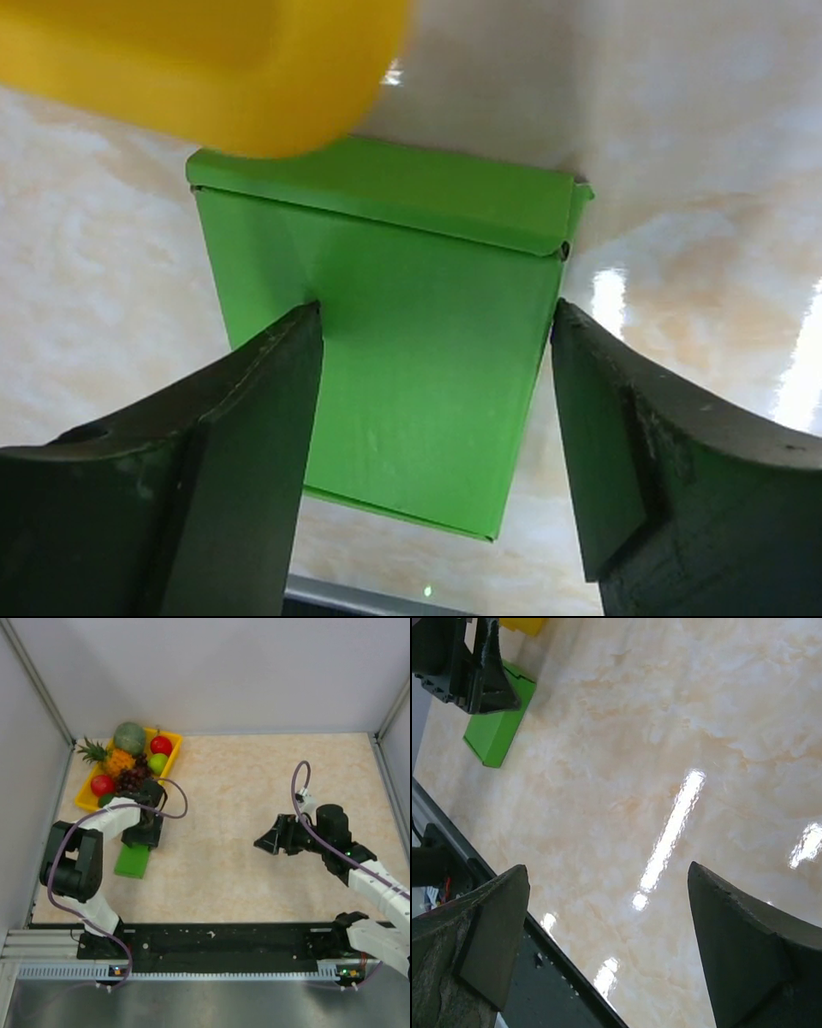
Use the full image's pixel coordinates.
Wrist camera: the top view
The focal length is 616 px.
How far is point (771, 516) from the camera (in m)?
0.05
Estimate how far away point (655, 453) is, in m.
0.07
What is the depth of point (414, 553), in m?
0.28
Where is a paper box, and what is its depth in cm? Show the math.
Location: (409, 333)
Edges: (214, 276), (542, 360)
Size in the image = sqrt((542 - 214)^2 + (360 - 276)^2) = 339 px
True size: about 8.2 cm
Distance from the camera = focal length * true size / size in the image = 616 * 8.2 / 339 = 14.9 cm
